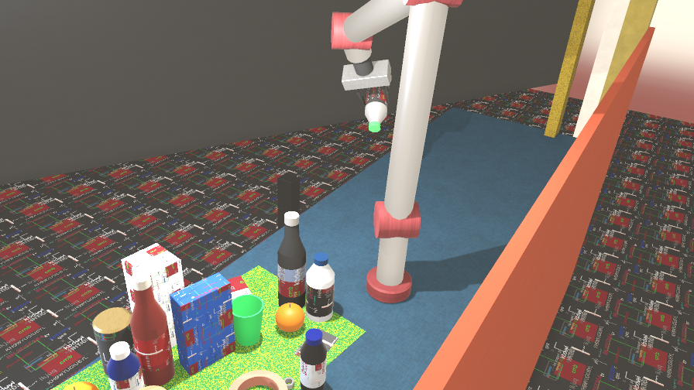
Operator: What's the straight distance from the bottle at (320, 289) over to the cup at (250, 324)?
1: 286mm 2: 156mm
Robot: 2
Operator: What's the range from the camera to the cup at (250, 324)?
1: 1013mm 2: 549mm
Robot: 1
Operator: How far from the camera would you say the spot at (383, 383) is?
1: 988mm 2: 230mm 3: 476mm 4: 111mm
Robot: 1
Operator: Which has the larger depth value, the spot at (403, 169) or the spot at (429, 171)?
1: the spot at (403, 169) 2: the spot at (429, 171)
Robot: 2
